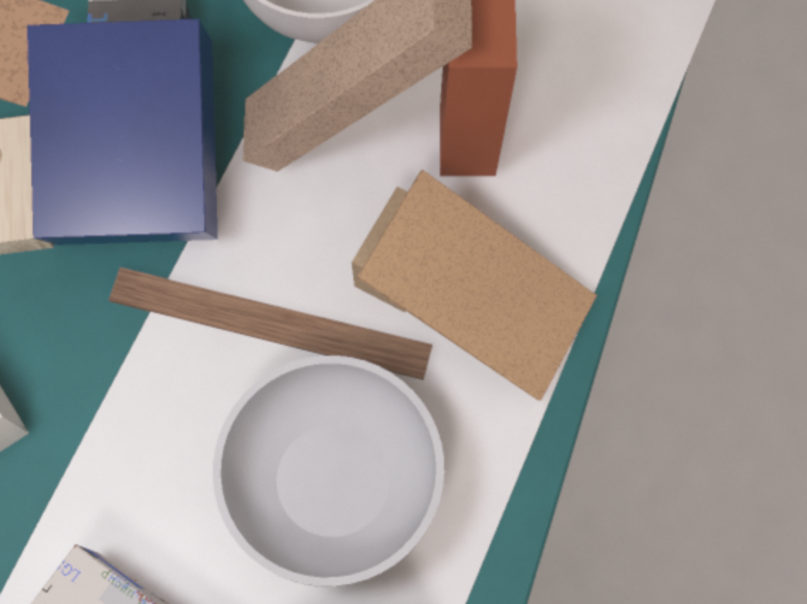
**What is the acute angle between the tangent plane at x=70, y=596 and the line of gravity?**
90°

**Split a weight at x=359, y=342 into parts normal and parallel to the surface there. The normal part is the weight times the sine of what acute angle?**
90°

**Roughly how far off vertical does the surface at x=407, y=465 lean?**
50°

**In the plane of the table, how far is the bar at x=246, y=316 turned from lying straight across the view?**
14°

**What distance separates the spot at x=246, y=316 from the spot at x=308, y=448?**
0.086 m

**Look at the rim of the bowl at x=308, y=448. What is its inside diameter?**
0.112 m

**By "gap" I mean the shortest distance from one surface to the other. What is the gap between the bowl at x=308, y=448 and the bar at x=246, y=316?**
0.021 m

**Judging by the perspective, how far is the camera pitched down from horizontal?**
72°

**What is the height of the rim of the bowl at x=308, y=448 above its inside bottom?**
0.041 m

